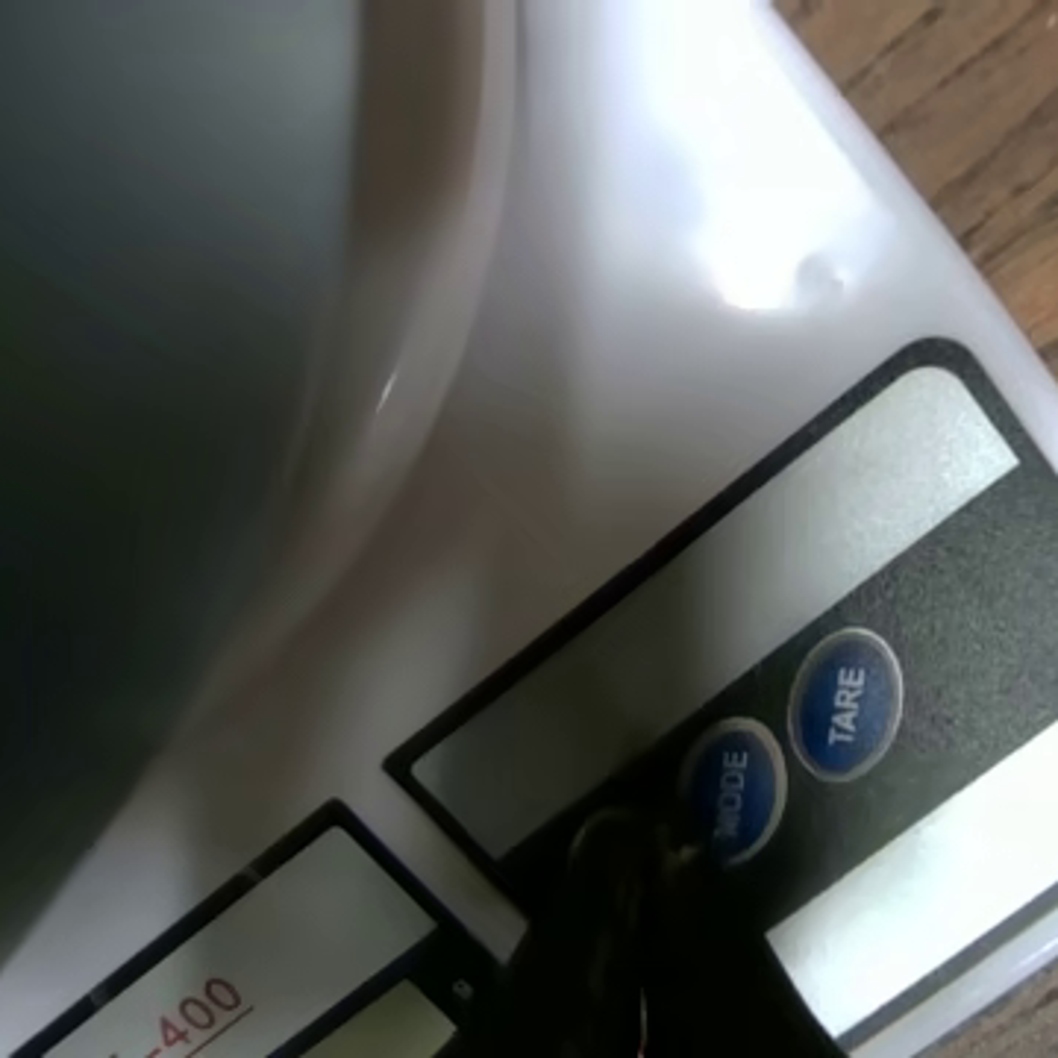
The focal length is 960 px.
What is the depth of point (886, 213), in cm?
8.5
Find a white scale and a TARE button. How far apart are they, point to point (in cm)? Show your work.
White scale: pixel (709, 451), depth ~ 8.8 cm
TARE button: pixel (847, 689), depth ~ 9.3 cm
Gap across the image ~ 2.6 cm
Depth gap = 9.3 - 8.8 = 0.5 cm
Total distance = sqrt(gap across the image**2 + depth gap**2) = sqrt(2.6**2 + 0.5**2) = 2.6 cm
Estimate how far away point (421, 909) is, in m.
0.10
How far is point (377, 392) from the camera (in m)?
0.09
